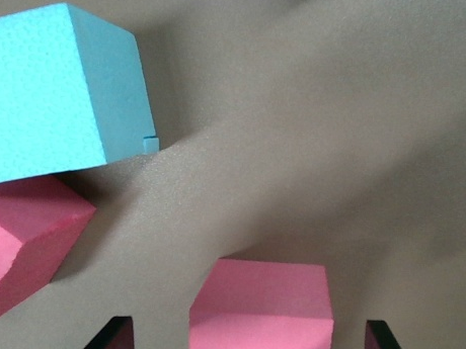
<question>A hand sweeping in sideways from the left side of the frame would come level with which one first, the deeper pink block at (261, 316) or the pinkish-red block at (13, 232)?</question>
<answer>the pinkish-red block</answer>
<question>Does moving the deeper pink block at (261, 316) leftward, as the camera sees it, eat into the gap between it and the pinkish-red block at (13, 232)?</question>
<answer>yes</answer>
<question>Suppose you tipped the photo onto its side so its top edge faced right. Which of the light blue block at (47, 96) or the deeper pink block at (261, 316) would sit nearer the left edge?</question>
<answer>the deeper pink block</answer>
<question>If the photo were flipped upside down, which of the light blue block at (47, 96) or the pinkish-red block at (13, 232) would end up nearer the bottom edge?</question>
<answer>the light blue block</answer>
